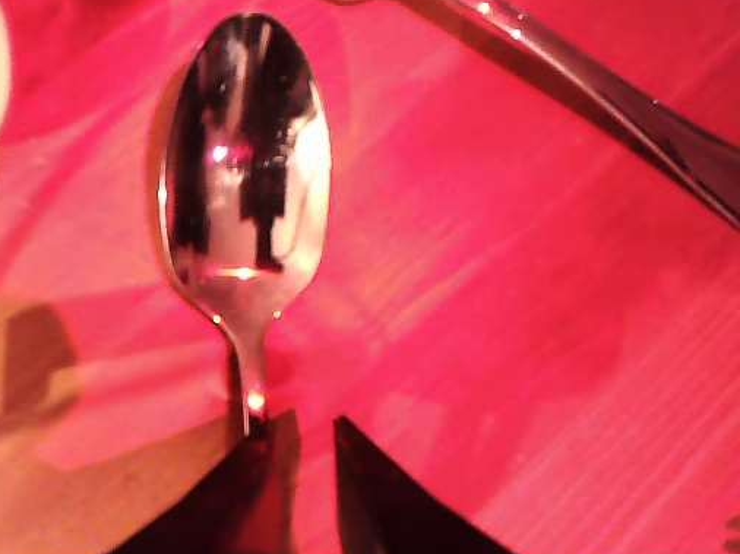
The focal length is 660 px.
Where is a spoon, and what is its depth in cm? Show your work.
Location: (244, 177)
Endpoints: (159, 216), (323, 232)
Size in pixels = √((323 - 159)² + (232 - 216)²) = 165 px
True size ≈ 3.6 cm
Distance = focal length · true size / size in pixels = 660 · 3.6 / 165 = 14.4 cm
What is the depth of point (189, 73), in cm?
13.8
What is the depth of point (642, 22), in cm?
17.8
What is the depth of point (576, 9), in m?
0.17
